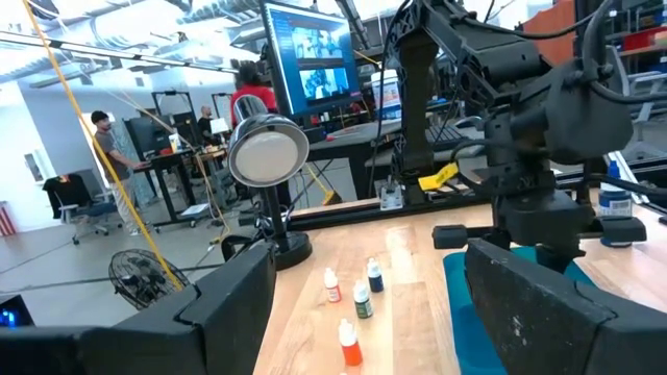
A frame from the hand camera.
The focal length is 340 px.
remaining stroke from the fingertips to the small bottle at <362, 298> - 257 mm
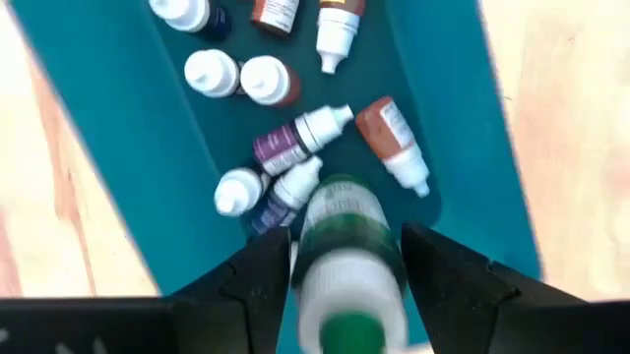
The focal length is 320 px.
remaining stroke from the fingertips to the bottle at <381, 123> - 45 mm
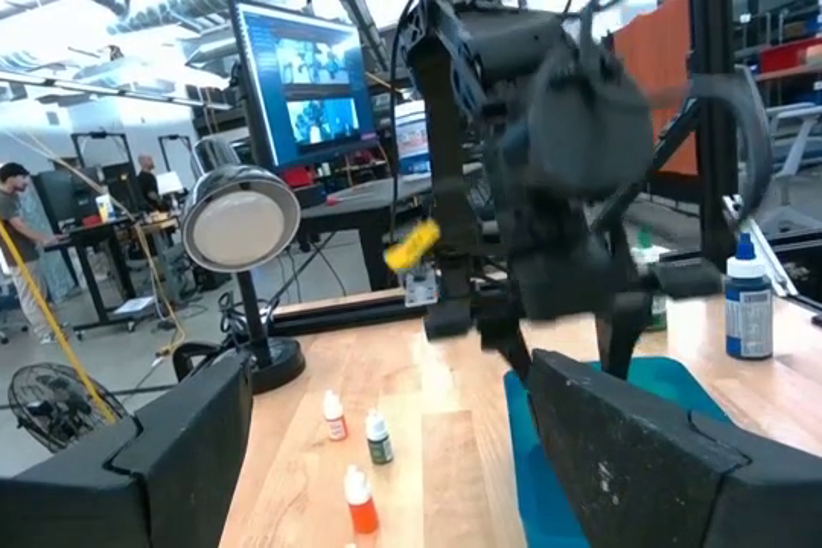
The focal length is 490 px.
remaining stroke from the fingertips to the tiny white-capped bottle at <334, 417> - 317 mm
